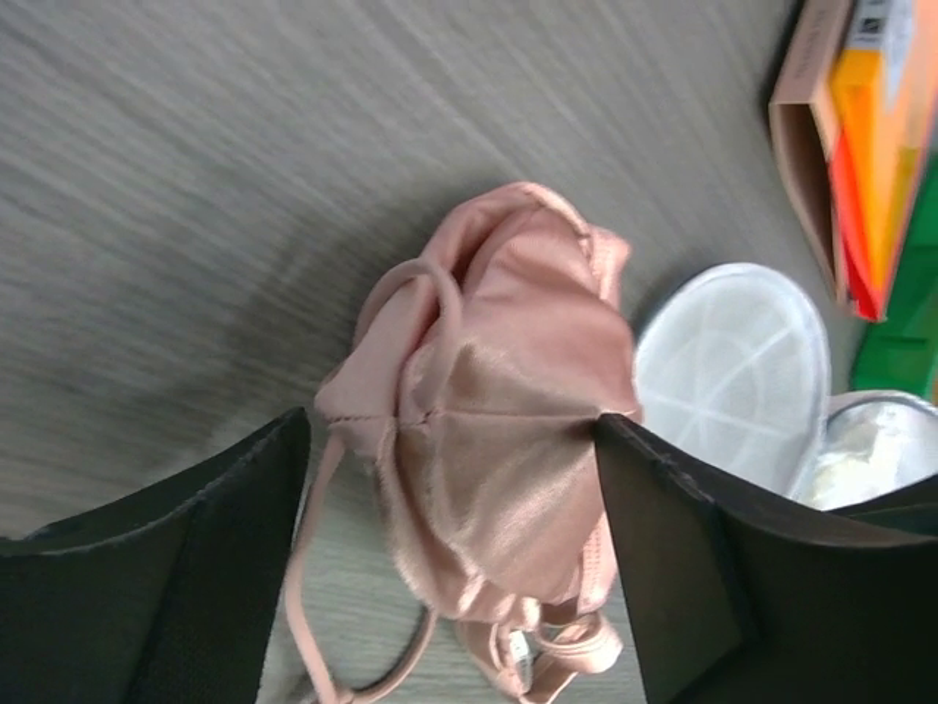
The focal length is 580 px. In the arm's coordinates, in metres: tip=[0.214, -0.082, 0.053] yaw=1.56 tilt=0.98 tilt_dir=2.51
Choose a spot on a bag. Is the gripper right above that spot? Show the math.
Bag: at (474, 385)
Spot straight below the gripper: (457, 425)
Error right in the picture ≈ -0.008 m (measured parallel to the ground, though from here the point appears right of the landing spot)
Error up in the picture ≈ 0.014 m
Picture right, in the arm's axes = (cos(yaw), sin(yaw)) = (cos(1.56), sin(1.56)) = (0.011, 1.000)
Picture up, in the arm's axes = (-sin(yaw), cos(yaw)) = (-1.000, 0.011)
Move = error right * picture right + error up * picture up = -0.008 * (0.011, 1.000) + 0.014 * (-1.000, 0.011) = (-0.014, -0.008) m
Target = tip + move = (0.214, -0.082) + (-0.014, -0.008) = (0.200, -0.090) m
Length of the move = sqrt((-0.014)^2 + (-0.008)^2) = 0.016 m
Lined up (within 0.02 m)? 0.016 < 0.02, so yes
